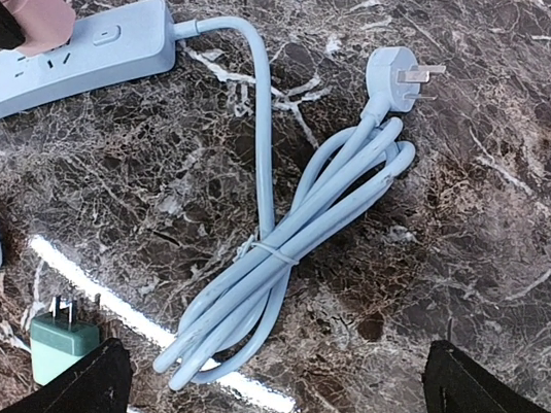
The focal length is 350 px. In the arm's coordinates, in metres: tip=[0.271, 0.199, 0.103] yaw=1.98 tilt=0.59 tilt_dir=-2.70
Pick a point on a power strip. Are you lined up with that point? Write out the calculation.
Power strip: at (124, 43)
Going straight down, the gripper lands at: (283, 309)
Offset right in the picture ≈ -0.092 m
Offset up in the picture ≈ 0.147 m
Picture right, in the arm's axes = (cos(yaw), sin(yaw)) = (cos(1.98), sin(1.98)) = (-0.398, 0.917)
Picture up, in the arm's axes = (-sin(yaw), cos(yaw)) = (-0.917, -0.398)
Move = offset right * picture right + offset up * picture up = -0.092 * (-0.398, 0.917) + 0.147 * (-0.917, -0.398) = (-0.098, -0.143) m
Target = tip + move = (0.271, 0.199) + (-0.098, -0.143) = (0.173, 0.056) m
Distance to move = sqrt((-0.098)^2 + (-0.143)^2) = 0.173 m
Lined up (within 0.02 m)? 0.173 >= 0.02, so no
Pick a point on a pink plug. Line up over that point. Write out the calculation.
Pink plug: at (45, 20)
Going straight down, the gripper lands at: (283, 309)
Offset right in the picture ≈ -0.126 m
Offset up in the picture ≈ 0.149 m
Picture right, in the arm's axes = (cos(yaw), sin(yaw)) = (cos(1.98), sin(1.98)) = (-0.398, 0.917)
Picture up, in the arm's axes = (-sin(yaw), cos(yaw)) = (-0.917, -0.398)
Move = offset right * picture right + offset up * picture up = -0.126 * (-0.398, 0.917) + 0.149 * (-0.917, -0.398) = (-0.086, -0.175) m
Target = tip + move = (0.271, 0.199) + (-0.086, -0.175) = (0.185, 0.024) m
Distance to move = sqrt((-0.086)^2 + (-0.175)^2) = 0.195 m
Lined up before moving (within 0.02 m)? 0.195 >= 0.02, so no
